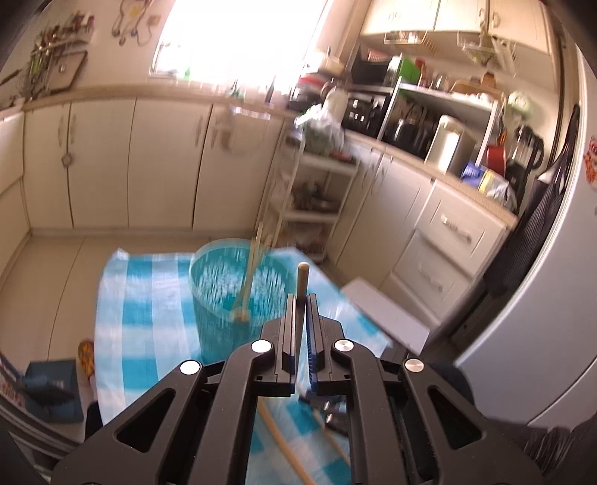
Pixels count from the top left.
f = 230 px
estimated 3D distance, point (240, 157) to point (363, 58):
1244 mm
closest between point (234, 169) and point (219, 300):
point (219, 300)
nearer item, point (432, 278) vs point (170, 81):
point (432, 278)
point (363, 58) z-depth:
1242 mm
point (240, 157) vs point (493, 213) farther:
point (240, 157)
Distance (point (432, 278), point (170, 81)):
1805 mm
measured distance point (234, 169) to point (493, 213):
1130 mm
